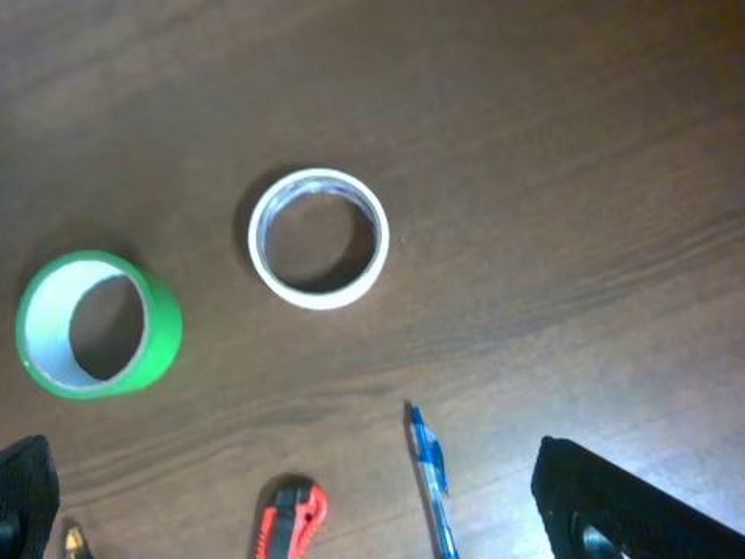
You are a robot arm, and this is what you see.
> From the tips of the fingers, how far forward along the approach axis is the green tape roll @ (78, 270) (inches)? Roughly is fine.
9 in
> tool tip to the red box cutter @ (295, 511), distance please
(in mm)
243 mm
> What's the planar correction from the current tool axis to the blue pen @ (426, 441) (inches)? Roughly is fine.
Right 3 in / down 6 in
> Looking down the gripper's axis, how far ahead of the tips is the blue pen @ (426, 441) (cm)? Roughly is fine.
17 cm
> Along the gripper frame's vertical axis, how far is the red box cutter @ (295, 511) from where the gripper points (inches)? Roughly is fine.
Down 7 in
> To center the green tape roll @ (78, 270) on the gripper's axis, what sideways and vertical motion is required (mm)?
Left 145 mm / down 60 mm
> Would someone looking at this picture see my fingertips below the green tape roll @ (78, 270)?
Yes
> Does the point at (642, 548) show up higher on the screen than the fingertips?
No
